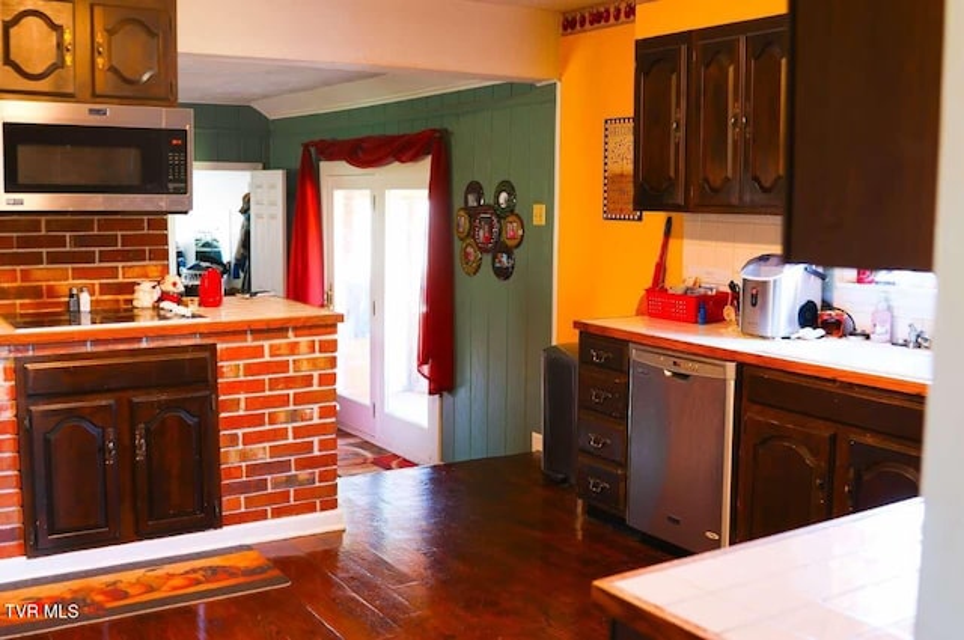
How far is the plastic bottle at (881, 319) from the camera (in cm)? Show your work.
Edge pixels: (884, 296), (880, 342)
Real size ~ 17.6 cm
Size in the image = sqrt((884 - 880)**2 + (342 - 296)**2) = 46 px
Focal length ~ 1030 px
Depth = focal length * real size / size in the image = 1030 * 17.6 / 46 = 394.1 cm
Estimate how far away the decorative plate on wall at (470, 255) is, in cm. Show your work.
Edge pixels: (470, 238), (470, 276)
Real size ~ 23.3 cm
Size in the image = 276 - 238 = 38 px
Depth = focal length * real size / size in the image = 1030 * 23.3 / 38 = 631.6 cm
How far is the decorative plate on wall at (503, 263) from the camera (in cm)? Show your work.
Edge pixels: (502, 242), (502, 281)
Real size ~ 23.0 cm
Size in the image = 281 - 242 = 39 px
Depth = focal length * real size / size in the image = 1030 * 23.0 / 39 = 607.4 cm
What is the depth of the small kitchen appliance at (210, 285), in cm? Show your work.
Edge pixels: (210, 267), (210, 307)
Real size ~ 18.0 cm
Size in the image = 307 - 267 = 40 px
Depth = focal length * real size / size in the image = 1030 * 18.0 / 40 = 463.5 cm
